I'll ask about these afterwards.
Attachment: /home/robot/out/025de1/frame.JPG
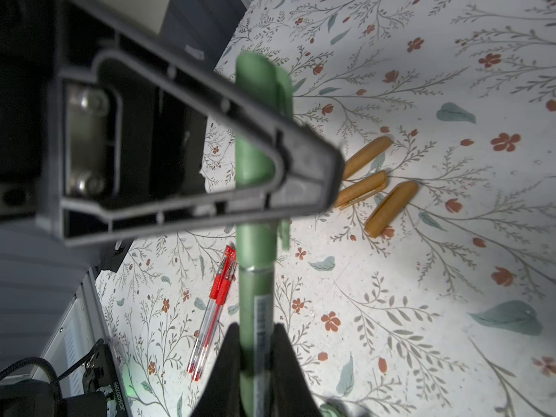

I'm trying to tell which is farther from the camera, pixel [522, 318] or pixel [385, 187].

Pixel [385, 187]

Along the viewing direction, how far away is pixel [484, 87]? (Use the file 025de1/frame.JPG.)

Approximately 22 cm

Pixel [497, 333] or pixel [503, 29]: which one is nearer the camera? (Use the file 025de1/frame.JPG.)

Pixel [497, 333]

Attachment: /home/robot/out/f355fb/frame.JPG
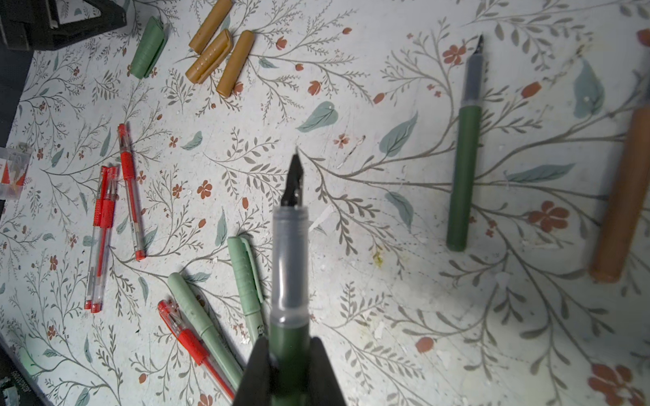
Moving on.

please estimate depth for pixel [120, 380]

Approximately 25 cm

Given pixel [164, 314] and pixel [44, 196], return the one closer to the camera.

Pixel [164, 314]

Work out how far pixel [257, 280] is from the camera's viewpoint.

Approximately 21 cm

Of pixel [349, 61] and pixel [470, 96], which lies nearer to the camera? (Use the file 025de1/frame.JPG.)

Pixel [470, 96]

